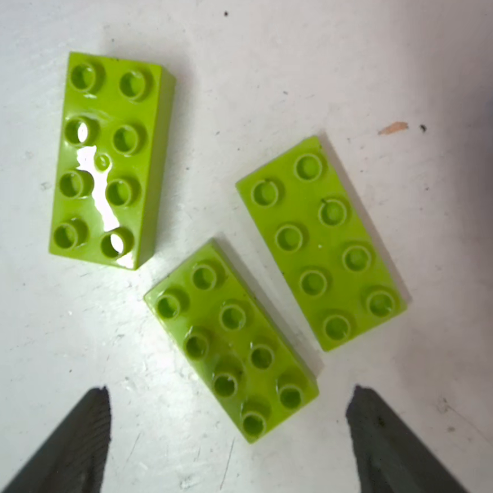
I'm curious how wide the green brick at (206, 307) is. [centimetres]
about 3.2 centimetres
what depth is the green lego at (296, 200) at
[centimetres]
about 12.8 centimetres
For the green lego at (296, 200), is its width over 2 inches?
no
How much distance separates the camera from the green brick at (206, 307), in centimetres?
about 13.3 centimetres
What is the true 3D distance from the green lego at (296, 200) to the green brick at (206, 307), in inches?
about 1.9 inches
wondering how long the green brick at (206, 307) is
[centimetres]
about 6.3 centimetres
